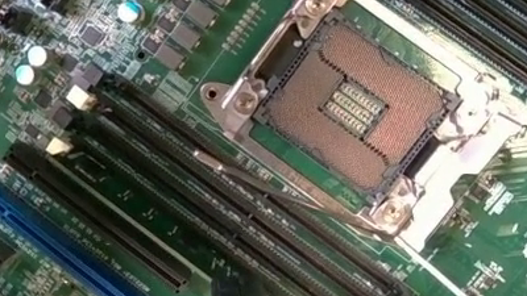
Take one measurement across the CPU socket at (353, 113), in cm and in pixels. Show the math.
Physical span: about 8.0 cm
Opposite edges: (295, 194), (418, 26)
Span in the image = sqrt((418 - 295)^2 + (194 - 26)^2) = 208 px
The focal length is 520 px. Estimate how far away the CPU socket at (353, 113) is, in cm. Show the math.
Depth = focal length * physical span / span in the image = 520 * 8.0 / 208 = 20.0 cm
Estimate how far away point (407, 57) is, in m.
0.199
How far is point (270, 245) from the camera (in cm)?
20.8
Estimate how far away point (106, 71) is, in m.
0.199
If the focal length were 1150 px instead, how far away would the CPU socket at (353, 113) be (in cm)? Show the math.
Depth = focal length * physical span / span in the image = 1150 * 8.0 / 208 = 44.2 cm
